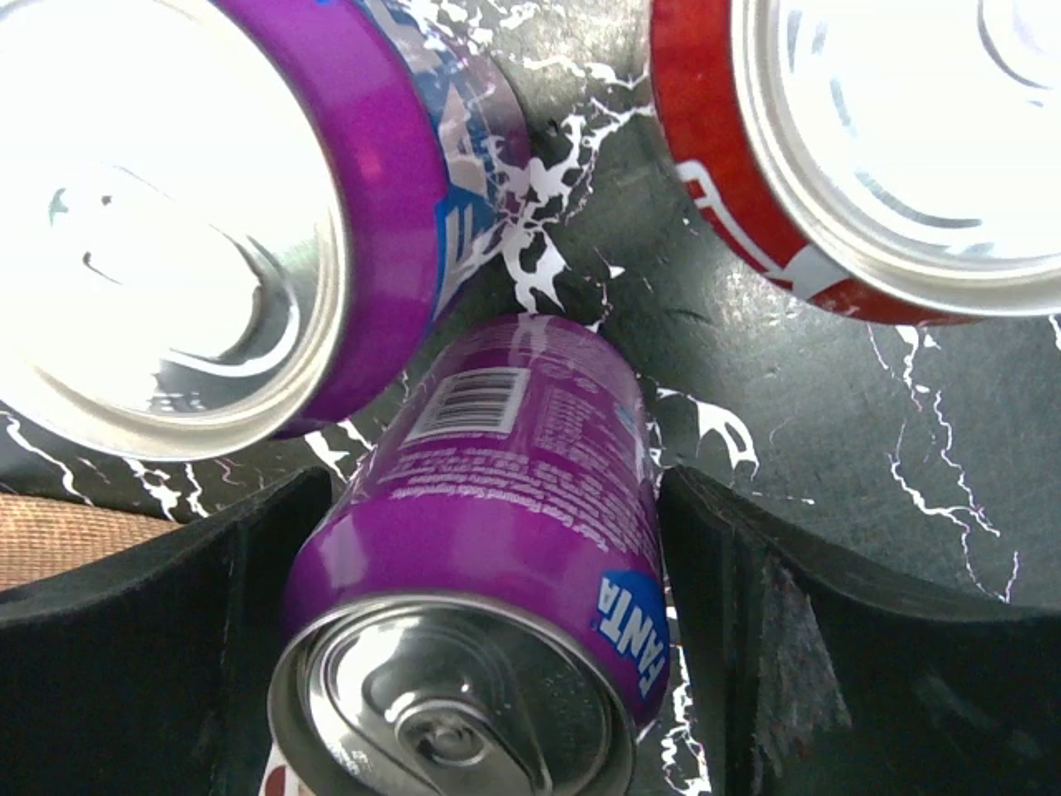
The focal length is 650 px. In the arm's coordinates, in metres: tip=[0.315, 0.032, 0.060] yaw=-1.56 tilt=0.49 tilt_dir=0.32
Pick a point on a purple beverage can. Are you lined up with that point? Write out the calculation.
Purple beverage can: pixel (476, 609)
Spot straight below the gripper: (496, 477)
Gap right in the image ~ 0.009 m (measured in the arm's xy plane; from this camera angle, the point appears left of the landing spot)
Gap up in the image ~ 0.019 m (measured in the arm's xy plane; from this camera angle, the point appears below the landing spot)
Image right, in the arm's axes = (cos(yaw), sin(yaw)) = (cos(-1.56), sin(-1.56)) = (0.011, -1.000)
Image up, in the arm's axes = (-sin(yaw), cos(yaw)) = (1.000, 0.011)
Move = gap right * image right + gap up * image up = 0.009 * (0.011, -1.000) + 0.019 * (1.000, 0.011) = (0.019, -0.009) m
New position = tip + move = (0.315, 0.032) + (0.019, -0.009) = (0.334, 0.023) m
Distance to move = sqrt(0.019**2 + (-0.009)**2) = 0.021 m
Lined up (within 0.02 m)? 0.021 >= 0.02, so no
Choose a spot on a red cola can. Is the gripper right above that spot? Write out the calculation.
Red cola can: pixel (864, 145)
Spot straight below the gripper: (496, 477)
Gap right in the image ~ 0.045 m
Gap up in the image ~ 0.074 m
Image right, in the arm's axes = (cos(yaw), sin(yaw)) = (cos(-1.56), sin(-1.56)) = (0.011, -1.000)
Image up, in the arm's axes = (-sin(yaw), cos(yaw)) = (1.000, 0.011)
Move = gap right * image right + gap up * image up = 0.045 * (0.011, -1.000) + 0.074 * (1.000, 0.011) = (0.074, -0.044) m
New position = tip + move = (0.315, 0.032) + (0.074, -0.044) = (0.389, -0.012) m
Distance to move = sqrt(0.074**2 + (-0.044)**2) = 0.086 m
Lined up (within 0.02 m)? 0.086 >= 0.02, so no
